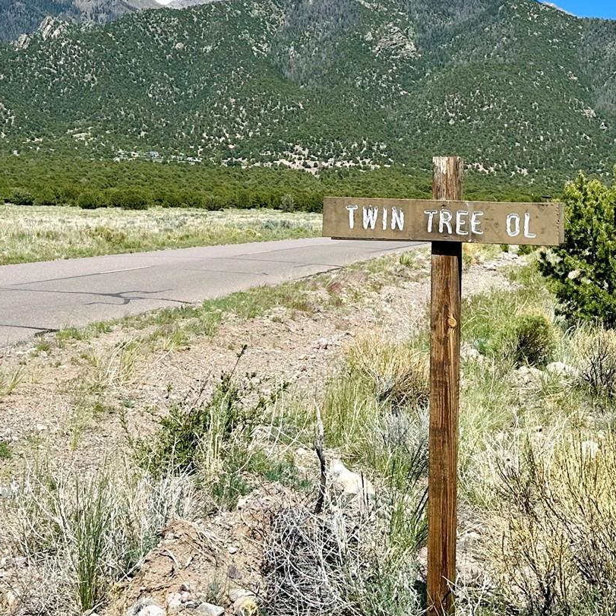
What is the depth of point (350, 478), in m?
4.449
